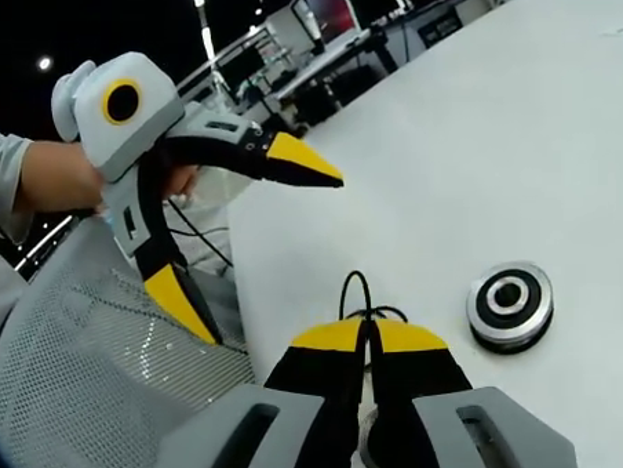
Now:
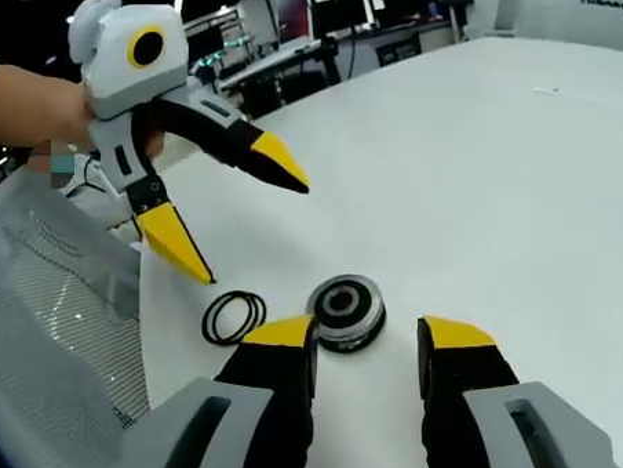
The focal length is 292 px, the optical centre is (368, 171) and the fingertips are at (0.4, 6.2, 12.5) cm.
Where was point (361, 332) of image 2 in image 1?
[533, 329]
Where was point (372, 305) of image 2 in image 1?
[542, 301]
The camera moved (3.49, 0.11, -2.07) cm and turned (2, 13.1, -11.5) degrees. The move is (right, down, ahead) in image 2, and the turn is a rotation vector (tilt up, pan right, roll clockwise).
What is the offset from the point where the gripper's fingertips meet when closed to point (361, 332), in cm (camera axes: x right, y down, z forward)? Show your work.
Match in image 1: (533, 329)
Lens distortion: too large to triangulate
Estimated depth ≈ 12.7 cm
Right of the camera ≈ -0.3 cm
Down from the camera ≈ 7.8 cm
Offset = (right, down, depth) - fingertips = (-0.3, 7.8, 12.7) - (0.4, 6.2, 12.5) = (-0.7, 1.6, 0.2) cm
Would the fingertips close on that exact spot? maybe
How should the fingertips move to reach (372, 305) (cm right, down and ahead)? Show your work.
Match in image 1: (542, 301)
Lens distortion: too large to triangulate
Estimated depth ≈ 13.7 cm
Right of the camera ≈ 0.2 cm
Down from the camera ≈ 6.8 cm
Offset = (right, down, depth) - fingertips = (0.2, 6.8, 13.7) - (0.4, 6.2, 12.5) = (-0.2, 0.6, 1.2) cm
Would the fingertips close on that exact spot? maybe
